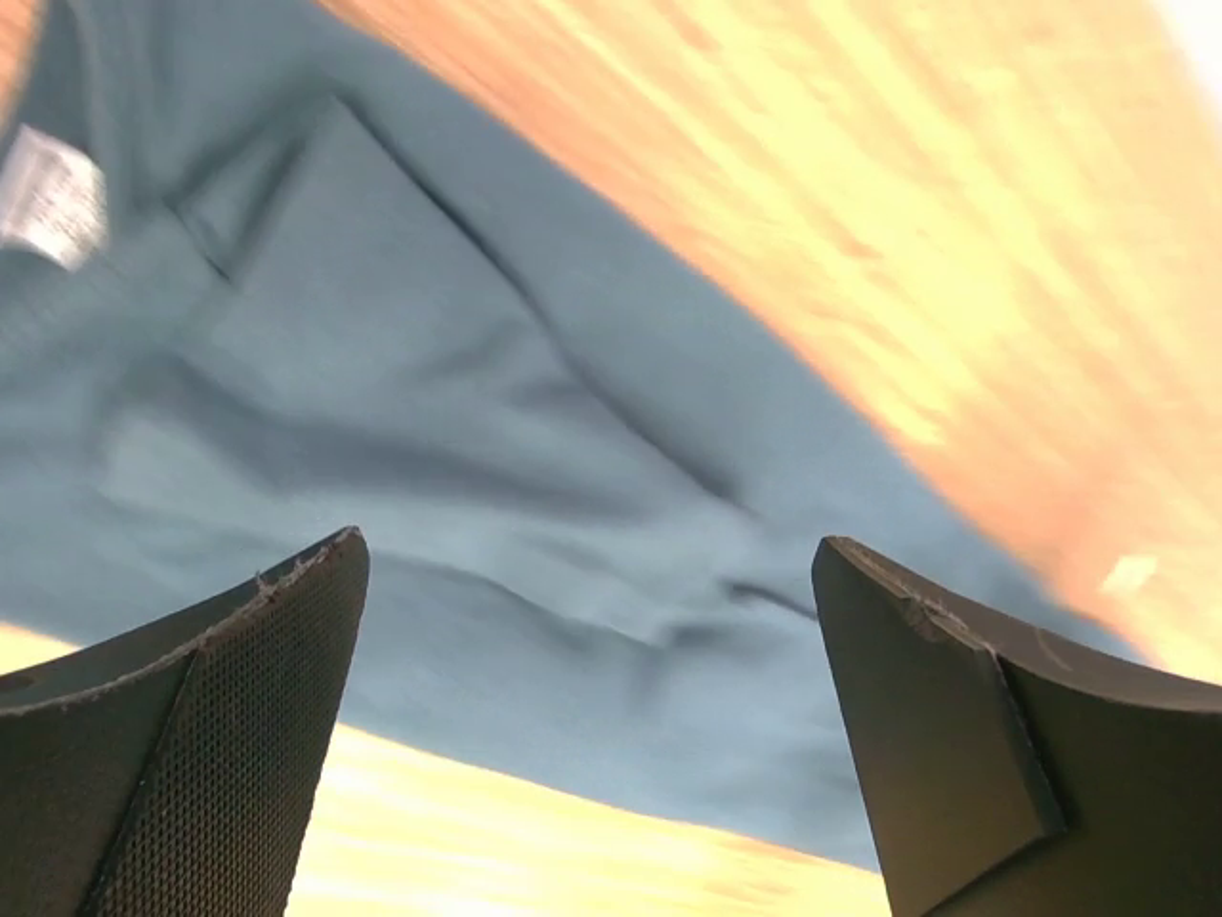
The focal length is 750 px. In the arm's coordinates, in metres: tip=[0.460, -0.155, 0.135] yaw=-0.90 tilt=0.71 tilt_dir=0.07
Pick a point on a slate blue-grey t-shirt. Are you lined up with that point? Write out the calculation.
Slate blue-grey t-shirt: at (350, 310)
Where the gripper would land if lowered vertically: (445, 421)
Offset right in the image ~ -0.026 m
Offset up in the image ~ 0.038 m
Image right, in the arm's axes = (cos(yaw), sin(yaw)) = (cos(-0.90), sin(-0.90)) = (0.622, -0.783)
Image up, in the arm's axes = (-sin(yaw), cos(yaw)) = (0.783, 0.622)
Move = offset right * image right + offset up * image up = -0.026 * (0.622, -0.783) + 0.038 * (0.783, 0.622) = (0.014, 0.044) m
Target = tip + move = (0.460, -0.155) + (0.014, 0.044) = (0.474, -0.111) m
Distance to move = sqrt(0.014**2 + 0.044**2) = 0.046 m
Lined up (within 0.02 m)? 0.046 >= 0.02, so no
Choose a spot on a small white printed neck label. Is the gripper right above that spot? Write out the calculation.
Small white printed neck label: at (52, 190)
Where the gripper would land if lowered vertically: (445, 421)
Offset right in the image ~ -0.096 m
Offset up in the image ~ 0.071 m
Image right, in the arm's axes = (cos(yaw), sin(yaw)) = (cos(-0.90), sin(-0.90)) = (0.622, -0.783)
Image up, in the arm's axes = (-sin(yaw), cos(yaw)) = (0.783, 0.622)
Move = offset right * image right + offset up * image up = -0.096 * (0.622, -0.783) + 0.071 * (0.783, 0.622) = (-0.004, 0.119) m
Target = tip + move = (0.460, -0.155) + (-0.004, 0.119) = (0.456, -0.036) m
Distance to move = sqrt((-0.004)**2 + 0.119**2) = 0.119 m
Lined up (within 0.02 m)? 0.119 >= 0.02, so no
